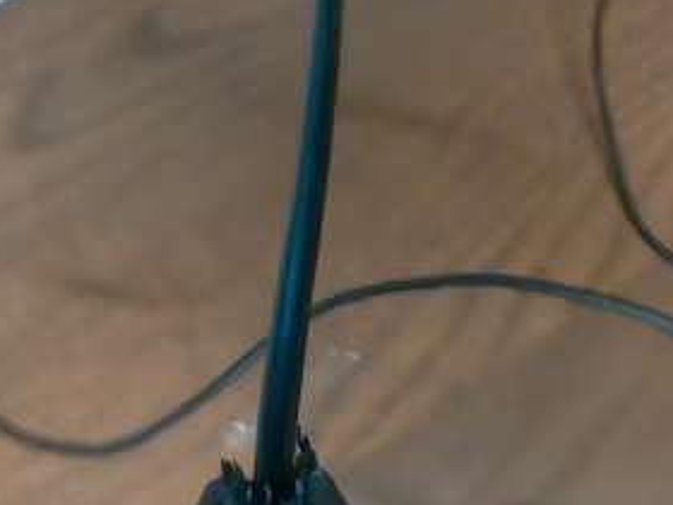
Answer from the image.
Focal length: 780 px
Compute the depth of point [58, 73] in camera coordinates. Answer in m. about 0.457 meters
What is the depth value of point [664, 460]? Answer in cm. about 39.3 centimeters
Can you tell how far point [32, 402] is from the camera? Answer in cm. about 40.6 centimeters
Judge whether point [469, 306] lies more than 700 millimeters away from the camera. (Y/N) N
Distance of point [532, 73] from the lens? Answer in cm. about 44.9 centimeters
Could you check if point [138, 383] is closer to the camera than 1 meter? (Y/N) Y
